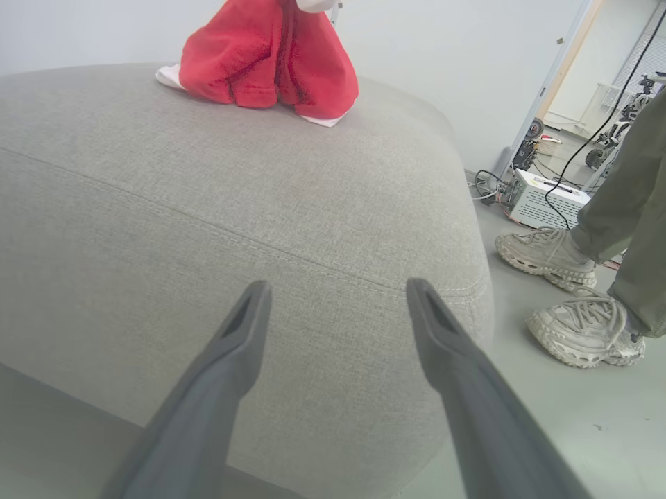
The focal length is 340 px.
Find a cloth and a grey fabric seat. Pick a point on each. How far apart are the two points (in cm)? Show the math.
Cloth: at (263, 56), depth ≈ 31.0 cm
Grey fabric seat: at (109, 196), depth ≈ 21.4 cm
Gap in the image plane ≈ 16.9 cm
Depth gap = 31.0 - 21.4 = 9.6 cm
Straight-line distance = sqrt(gap in the image plane^2 + depth gap^2) = sqrt(16.9^2 + 9.6^2) = 19.4 cm
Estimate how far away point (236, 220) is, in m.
0.218
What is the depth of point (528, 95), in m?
1.207
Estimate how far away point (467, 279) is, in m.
0.240
